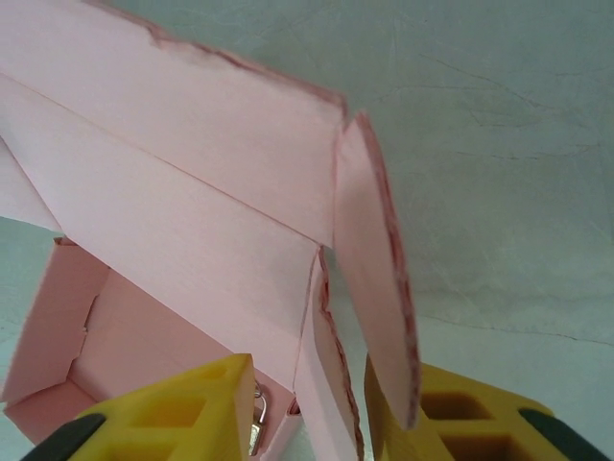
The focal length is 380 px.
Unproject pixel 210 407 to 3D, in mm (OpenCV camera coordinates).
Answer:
(-16, 31, 66)

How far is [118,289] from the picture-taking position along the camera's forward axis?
0.234 m

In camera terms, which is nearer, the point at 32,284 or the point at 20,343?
the point at 20,343

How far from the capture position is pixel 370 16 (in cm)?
18.0

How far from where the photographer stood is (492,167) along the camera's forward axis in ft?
0.537

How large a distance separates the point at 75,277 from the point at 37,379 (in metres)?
0.068

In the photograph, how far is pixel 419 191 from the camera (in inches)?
6.85

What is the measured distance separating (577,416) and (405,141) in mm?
137

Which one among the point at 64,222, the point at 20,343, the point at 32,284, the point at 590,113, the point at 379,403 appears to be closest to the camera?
the point at 379,403

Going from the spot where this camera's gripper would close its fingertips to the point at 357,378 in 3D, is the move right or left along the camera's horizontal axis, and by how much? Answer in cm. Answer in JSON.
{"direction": "right", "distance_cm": 2.6}

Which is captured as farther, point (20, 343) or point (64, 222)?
point (20, 343)

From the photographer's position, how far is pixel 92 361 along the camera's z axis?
0.241 m

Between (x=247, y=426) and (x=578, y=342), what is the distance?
0.472 ft

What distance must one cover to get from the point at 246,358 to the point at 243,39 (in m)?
0.177

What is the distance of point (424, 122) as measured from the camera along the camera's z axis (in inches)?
6.80

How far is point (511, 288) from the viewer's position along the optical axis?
0.532ft

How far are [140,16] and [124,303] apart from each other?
17.5cm

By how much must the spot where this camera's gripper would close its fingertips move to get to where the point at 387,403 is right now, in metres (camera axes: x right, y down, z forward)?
(0.014, -0.003, -0.022)

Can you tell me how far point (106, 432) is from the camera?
59 millimetres

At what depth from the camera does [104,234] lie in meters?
0.163

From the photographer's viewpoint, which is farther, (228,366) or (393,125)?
(393,125)

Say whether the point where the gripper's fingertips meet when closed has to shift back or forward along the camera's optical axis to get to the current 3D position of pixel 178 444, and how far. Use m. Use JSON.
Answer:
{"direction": "back", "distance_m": 0.036}

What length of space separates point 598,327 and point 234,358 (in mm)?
151

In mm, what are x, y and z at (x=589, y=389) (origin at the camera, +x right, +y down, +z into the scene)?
(118, 65, 153)

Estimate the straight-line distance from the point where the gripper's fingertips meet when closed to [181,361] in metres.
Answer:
0.151

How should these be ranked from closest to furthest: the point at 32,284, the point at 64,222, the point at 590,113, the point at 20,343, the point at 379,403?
the point at 379,403 < the point at 590,113 < the point at 64,222 < the point at 20,343 < the point at 32,284

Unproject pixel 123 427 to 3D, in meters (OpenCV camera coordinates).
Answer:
(-0.029, 0.032, 0.060)
